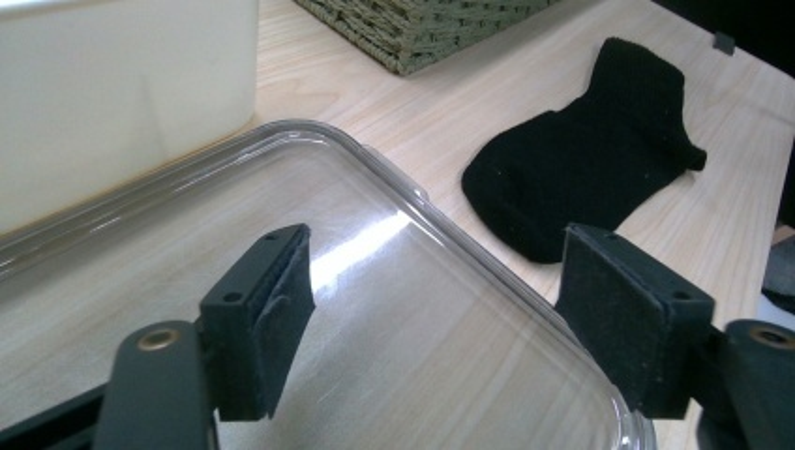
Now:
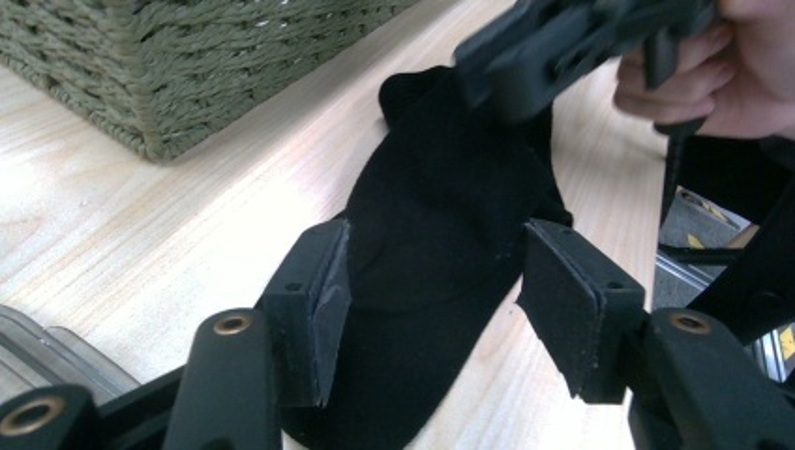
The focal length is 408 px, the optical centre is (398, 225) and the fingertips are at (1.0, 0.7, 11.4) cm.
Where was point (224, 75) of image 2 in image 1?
[450, 21]
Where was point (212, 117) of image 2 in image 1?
[436, 50]
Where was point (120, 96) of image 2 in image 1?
[396, 21]
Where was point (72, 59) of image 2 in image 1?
out of view
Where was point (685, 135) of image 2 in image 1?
out of view
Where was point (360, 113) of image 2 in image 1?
[524, 72]
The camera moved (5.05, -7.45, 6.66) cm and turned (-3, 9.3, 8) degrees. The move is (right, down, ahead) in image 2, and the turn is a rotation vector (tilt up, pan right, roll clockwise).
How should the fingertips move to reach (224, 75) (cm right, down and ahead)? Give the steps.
In image 1: (450, 21)
Lens distortion: small
Without the rotation = (450, 21) rotated by (3, -9.3, -8) degrees = (353, -7)
Shift in x = 353 - 224 = 129 px
Pixels from centre = 353 - 398 = -45 px
Depth = (focal length * move right - pixels from centre * move ahead) / shift = (408 * 5.05 - (-45) * 6.66) / 129 = (2060.4 - (-299.7)) / 129 = 2360.1 / 129 = 18.3 cm
Right of the camera = (x - centre x) * depth / focal length = (224 - 398) * 18.3 / 408 = -7.8 cm
Down from the camera = (y - centre y) * depth / focal length = (75 - 225) * 18.3 / 408 = -6.7 cm
From the fingertips = (right, down, depth) - fingertips = (-7.8, -6.7, 18.3) - (1.0, 0.7, 11.4) = (-8.8, -7.4, 6.9) cm
Between the fingers? no
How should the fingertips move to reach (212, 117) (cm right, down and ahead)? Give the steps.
In image 1: (436, 50)
Lens distortion: small
Without the rotation = (436, 50) rotated by (3, -9.3, -8) degrees = (343, 25)
Shift in x = 343 - 212 = 131 px
Pixels from centre = 343 - 398 = -55 px
Depth = (focal length * move right - pixels from centre * move ahead) / shift = (408 * 5.05 - (-55) * 6.66) / 131 = (2060.4 - (-366.3)) / 131 = 2426.7 / 131 = 18.5 cm
Right of the camera = (x - centre x) * depth / focal length = (212 - 398) * 18.5 / 408 = -8.4 cm
Down from the camera = (y - centre y) * depth / focal length = (117 - 225) * 18.5 / 408 = -4.9 cm
From the fingertips = (right, down, depth) - fingertips = (-8.4, -4.9, 18.5) - (1.0, 0.7, 11.4) = (-9.4, -5.6, 7.1) cm
Between the fingers? no
